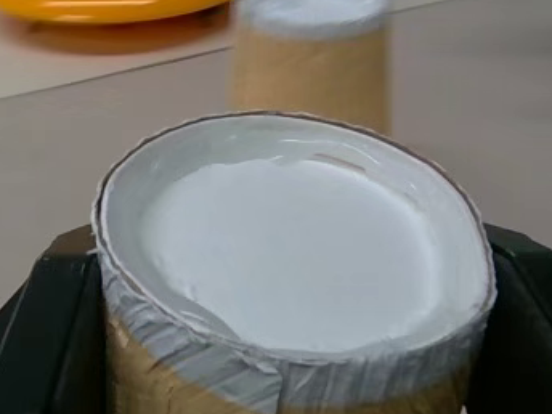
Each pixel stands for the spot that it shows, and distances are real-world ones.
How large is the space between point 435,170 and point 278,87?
12.0cm

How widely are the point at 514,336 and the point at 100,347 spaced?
0.163ft

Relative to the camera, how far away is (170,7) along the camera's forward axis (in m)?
0.366

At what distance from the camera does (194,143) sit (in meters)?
0.097

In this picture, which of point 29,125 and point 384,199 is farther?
point 29,125

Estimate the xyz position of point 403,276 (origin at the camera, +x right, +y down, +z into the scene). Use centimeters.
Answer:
(1.6, 0.9, 8.1)

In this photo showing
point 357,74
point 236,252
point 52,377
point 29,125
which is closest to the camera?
point 52,377

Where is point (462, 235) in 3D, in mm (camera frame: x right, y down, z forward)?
(25, 4, 87)

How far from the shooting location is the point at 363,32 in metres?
0.200

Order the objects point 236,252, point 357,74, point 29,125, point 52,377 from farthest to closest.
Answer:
1. point 29,125
2. point 357,74
3. point 236,252
4. point 52,377

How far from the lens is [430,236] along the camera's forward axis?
0.088 metres

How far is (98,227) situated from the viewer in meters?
0.077

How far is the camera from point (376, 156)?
0.325 ft

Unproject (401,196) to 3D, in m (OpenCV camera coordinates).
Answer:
(0.019, -0.002, 0.095)

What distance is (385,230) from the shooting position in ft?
0.292

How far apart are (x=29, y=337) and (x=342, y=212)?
0.151 feet

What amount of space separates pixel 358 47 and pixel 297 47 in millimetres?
19

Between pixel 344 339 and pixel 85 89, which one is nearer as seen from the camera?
pixel 344 339

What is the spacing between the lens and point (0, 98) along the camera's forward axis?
32.7cm

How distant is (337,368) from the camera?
65 mm

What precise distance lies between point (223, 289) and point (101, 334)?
0.054 ft

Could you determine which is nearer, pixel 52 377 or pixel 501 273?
pixel 52 377
